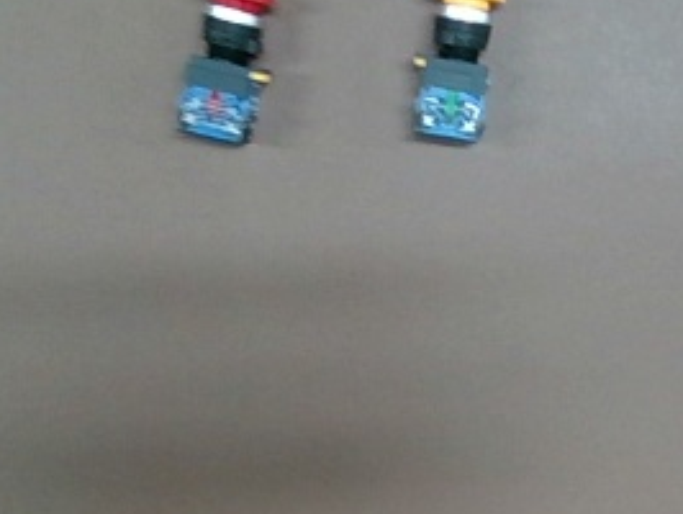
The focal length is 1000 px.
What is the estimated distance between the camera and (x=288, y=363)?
0.569 metres

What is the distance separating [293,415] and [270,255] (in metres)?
0.091

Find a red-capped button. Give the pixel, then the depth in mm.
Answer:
(227,62), 530 mm

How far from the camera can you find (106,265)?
575 millimetres

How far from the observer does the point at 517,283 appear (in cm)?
54.8

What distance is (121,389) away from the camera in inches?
22.91

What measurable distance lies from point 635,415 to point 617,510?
59 mm

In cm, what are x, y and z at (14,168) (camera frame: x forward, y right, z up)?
(57.4, -17.3, 4.5)

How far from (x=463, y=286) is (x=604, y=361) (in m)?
0.090

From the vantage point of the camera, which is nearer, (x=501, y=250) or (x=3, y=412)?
(x=501, y=250)

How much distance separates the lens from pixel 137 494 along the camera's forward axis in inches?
23.16

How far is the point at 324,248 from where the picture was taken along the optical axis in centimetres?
55.9

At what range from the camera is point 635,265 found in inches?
21.19

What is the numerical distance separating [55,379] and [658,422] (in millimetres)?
344

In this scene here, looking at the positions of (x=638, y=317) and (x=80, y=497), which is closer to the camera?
(x=638, y=317)

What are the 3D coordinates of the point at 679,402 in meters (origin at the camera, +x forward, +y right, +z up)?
(0.543, 0.192, -0.082)

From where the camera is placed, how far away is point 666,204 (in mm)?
533
